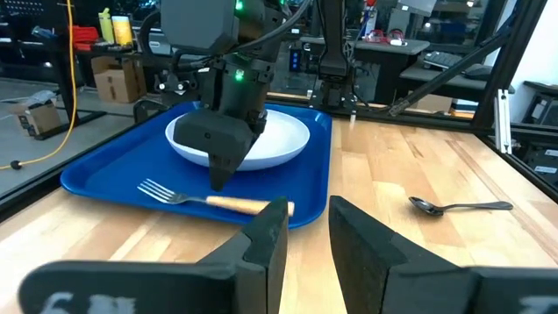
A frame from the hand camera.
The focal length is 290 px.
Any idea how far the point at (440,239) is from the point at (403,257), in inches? Best guess: 13.2 in.
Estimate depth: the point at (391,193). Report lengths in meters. Depth: 0.423 m.
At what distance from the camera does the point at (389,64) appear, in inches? Around 44.3 in.
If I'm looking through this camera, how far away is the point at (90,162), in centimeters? Roughly 41.4 cm from the viewpoint.
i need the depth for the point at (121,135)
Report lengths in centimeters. Close to 48.6 cm.
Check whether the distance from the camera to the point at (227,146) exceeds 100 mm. yes
